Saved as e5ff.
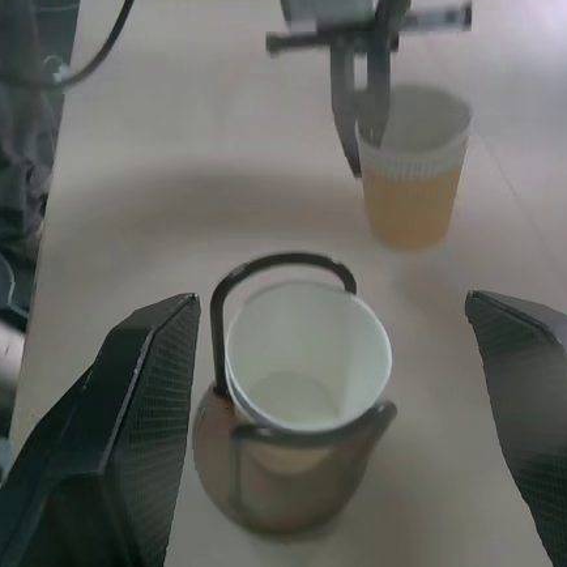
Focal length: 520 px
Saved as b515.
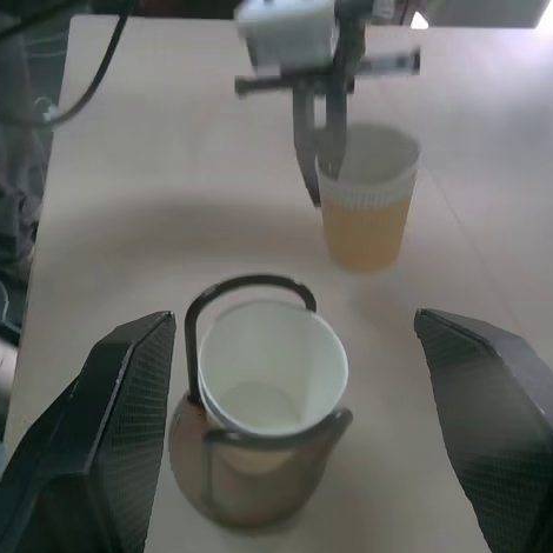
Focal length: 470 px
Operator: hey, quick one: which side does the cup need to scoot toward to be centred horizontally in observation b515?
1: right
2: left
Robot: 2
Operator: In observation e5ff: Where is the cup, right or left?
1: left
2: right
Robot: 2
